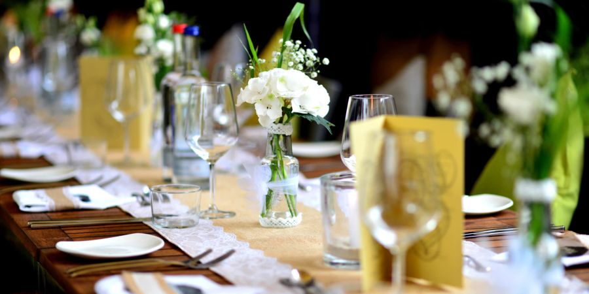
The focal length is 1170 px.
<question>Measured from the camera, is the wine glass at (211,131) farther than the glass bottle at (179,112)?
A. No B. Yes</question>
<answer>A</answer>
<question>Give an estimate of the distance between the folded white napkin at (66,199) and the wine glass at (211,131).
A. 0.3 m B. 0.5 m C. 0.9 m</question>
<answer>A</answer>
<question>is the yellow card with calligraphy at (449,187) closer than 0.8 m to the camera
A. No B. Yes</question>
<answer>A</answer>
